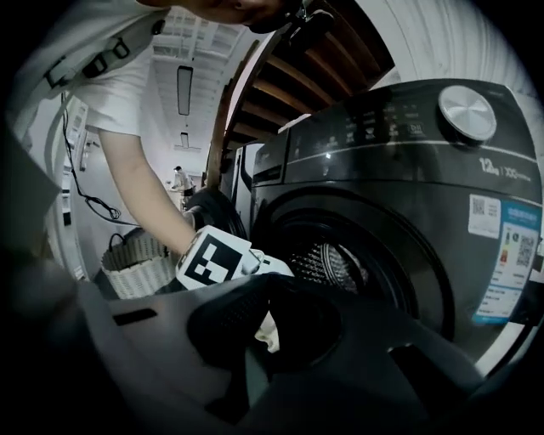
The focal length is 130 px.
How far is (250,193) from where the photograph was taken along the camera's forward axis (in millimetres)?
686

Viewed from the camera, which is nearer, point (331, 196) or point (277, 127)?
point (331, 196)

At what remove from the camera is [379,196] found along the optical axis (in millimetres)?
109

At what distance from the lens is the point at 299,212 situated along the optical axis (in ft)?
0.741

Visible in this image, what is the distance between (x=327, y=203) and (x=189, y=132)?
4478mm

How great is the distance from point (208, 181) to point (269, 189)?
1.475 meters

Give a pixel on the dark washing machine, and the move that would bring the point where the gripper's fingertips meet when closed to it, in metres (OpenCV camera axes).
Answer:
(383,196), offset (0.122, -0.069, -0.001)

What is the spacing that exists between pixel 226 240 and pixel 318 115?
24.0 centimetres

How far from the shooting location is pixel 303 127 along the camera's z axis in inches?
8.16

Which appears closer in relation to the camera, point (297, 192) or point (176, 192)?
point (297, 192)

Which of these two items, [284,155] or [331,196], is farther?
[284,155]

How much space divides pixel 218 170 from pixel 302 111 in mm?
1267

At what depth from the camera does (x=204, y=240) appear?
0.443ft

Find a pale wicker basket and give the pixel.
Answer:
[140,263]

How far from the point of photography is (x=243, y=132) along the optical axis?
4.510ft

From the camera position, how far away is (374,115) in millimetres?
103

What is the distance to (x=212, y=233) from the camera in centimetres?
14.0

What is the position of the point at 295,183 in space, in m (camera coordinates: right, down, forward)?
(0.042, -0.053, 0.226)

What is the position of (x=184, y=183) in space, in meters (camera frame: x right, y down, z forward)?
(-2.916, -0.966, 3.685)
